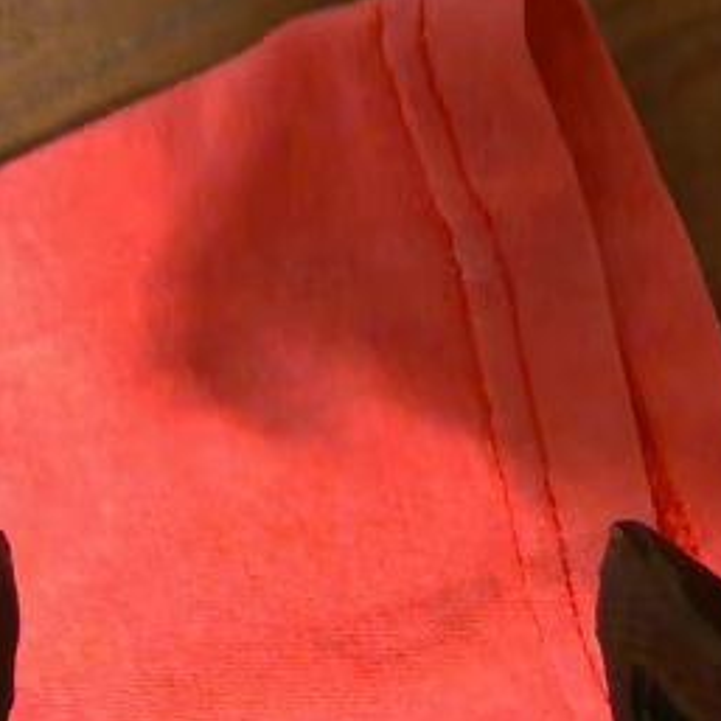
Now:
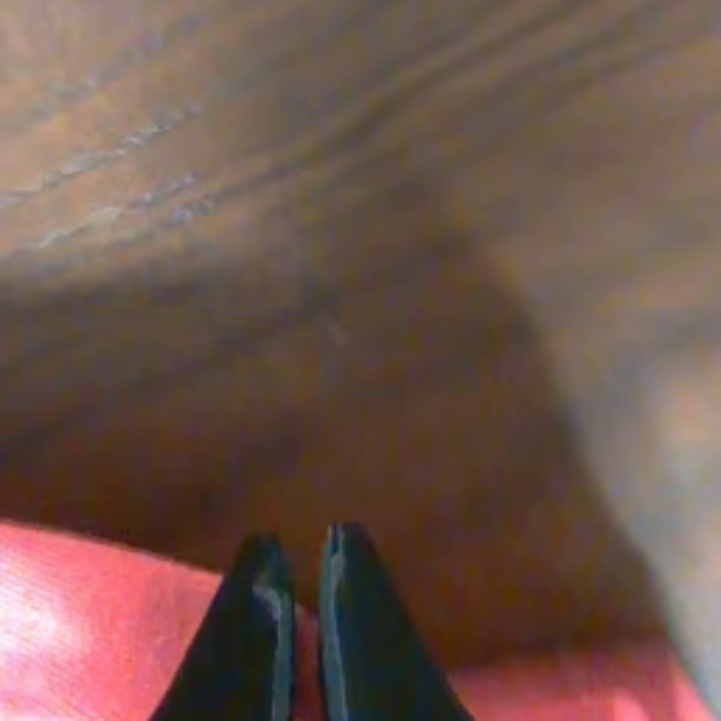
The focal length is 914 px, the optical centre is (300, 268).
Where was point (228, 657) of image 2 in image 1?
on the gripper
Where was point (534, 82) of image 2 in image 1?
[684, 56]
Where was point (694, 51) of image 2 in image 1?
out of view
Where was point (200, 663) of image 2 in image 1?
on the gripper
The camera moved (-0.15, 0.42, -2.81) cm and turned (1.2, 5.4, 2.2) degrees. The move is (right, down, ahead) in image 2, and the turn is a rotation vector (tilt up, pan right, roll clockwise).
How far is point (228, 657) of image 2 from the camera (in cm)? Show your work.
Same point in image 1: it moves with the camera, so can't triangulate
Depth by eye: about 6.7 cm
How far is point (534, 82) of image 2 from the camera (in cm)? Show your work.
Same point in image 1: (684, 56)
Lens distortion: small
Without the rotation = (684, 56) rotated by (-1.2, -5.4, -2.2) degrees = (577, 70)
Shift in x = 577 - 534 = 43 px
Pixels from centre = 577 - 300 = 277 px
Depth = (focal length * move right - pixels from centre * move ahead) / shift = (914 * (-0.15) - 277 * (-2.81)) / 43 = (-137.1 - (-778.37)) / 43 = 641.27 / 43 = 14.9 cm
